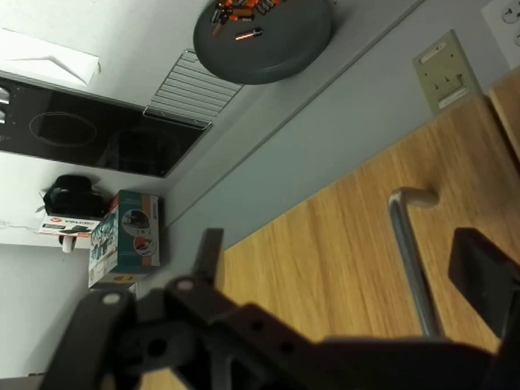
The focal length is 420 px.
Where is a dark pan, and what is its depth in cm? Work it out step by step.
Position in the image: (268, 39)
Opposite edges: (194, 47), (331, 27)
Size in the image = √((331 - 194)² + (47 - 27)²) = 138 px
True size ≈ 25.9 cm
Depth = focal length · true size / size in the image = 420 · 25.9 / 138 = 78.8 cm
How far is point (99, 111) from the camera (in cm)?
95.1
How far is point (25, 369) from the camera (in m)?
1.515
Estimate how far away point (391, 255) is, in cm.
20.8
